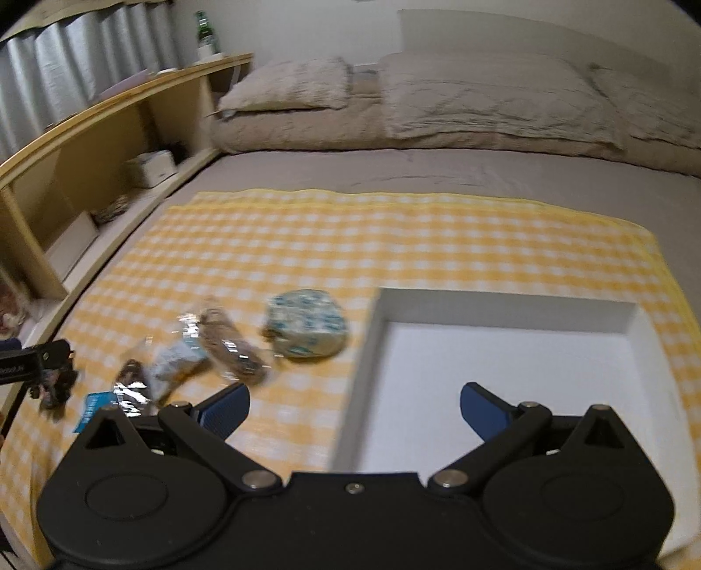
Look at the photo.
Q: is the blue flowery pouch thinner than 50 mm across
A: No.
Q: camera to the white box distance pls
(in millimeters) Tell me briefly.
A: Roughly 329 mm.
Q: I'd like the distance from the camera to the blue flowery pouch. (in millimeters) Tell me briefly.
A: It's 345 mm away.
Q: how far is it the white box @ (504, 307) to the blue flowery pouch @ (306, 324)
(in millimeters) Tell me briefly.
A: roughly 215 mm
